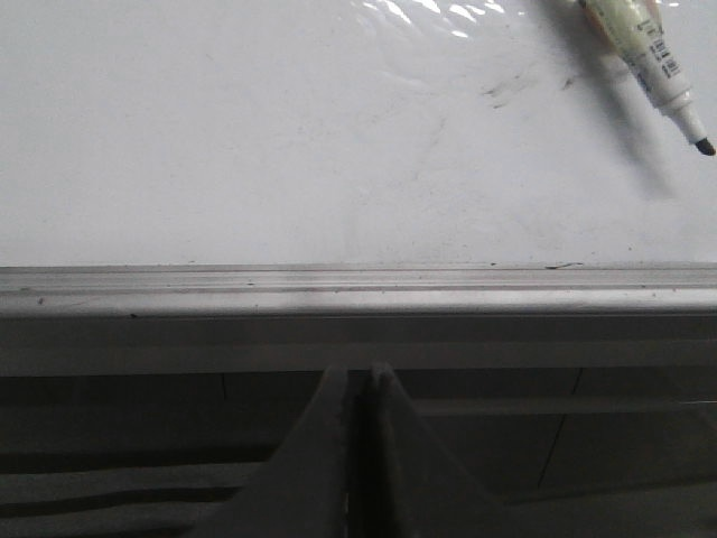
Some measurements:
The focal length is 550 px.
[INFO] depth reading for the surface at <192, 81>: 21.6 cm.
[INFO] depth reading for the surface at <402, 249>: 21.9 cm.
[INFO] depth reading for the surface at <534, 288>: 21.9 cm.
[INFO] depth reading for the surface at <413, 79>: 22.4 cm.
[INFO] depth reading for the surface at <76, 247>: 20.7 cm.
